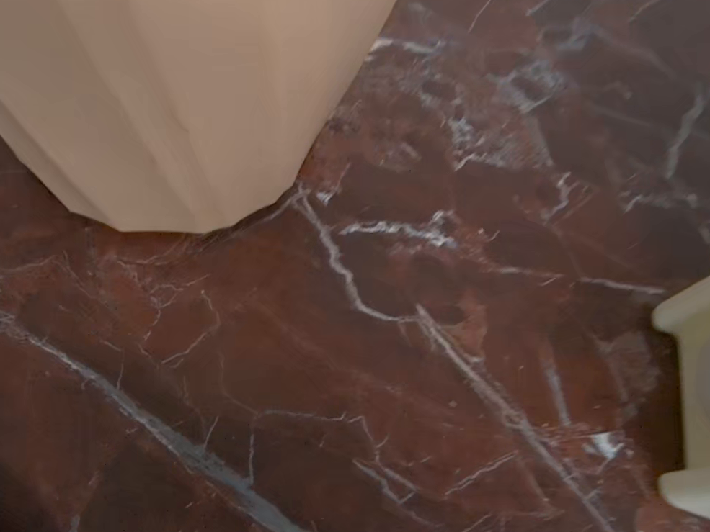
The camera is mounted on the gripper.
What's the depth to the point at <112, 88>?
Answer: 119 mm
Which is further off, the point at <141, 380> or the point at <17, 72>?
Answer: The point at <141, 380>
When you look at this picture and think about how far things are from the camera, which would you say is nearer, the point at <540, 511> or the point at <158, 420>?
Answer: The point at <158, 420>
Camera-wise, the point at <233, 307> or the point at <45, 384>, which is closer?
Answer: The point at <45, 384>
